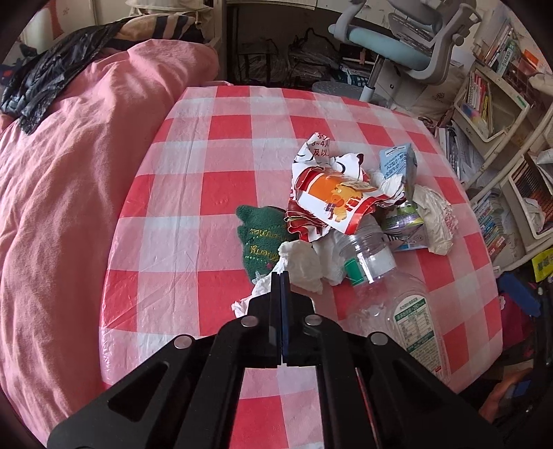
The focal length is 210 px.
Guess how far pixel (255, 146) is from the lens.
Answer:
0.243 meters
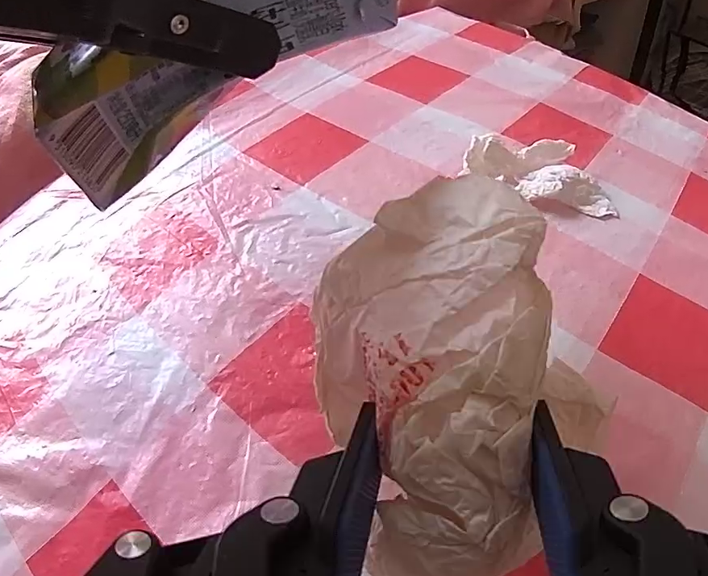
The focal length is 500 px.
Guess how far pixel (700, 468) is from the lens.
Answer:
0.141 meters
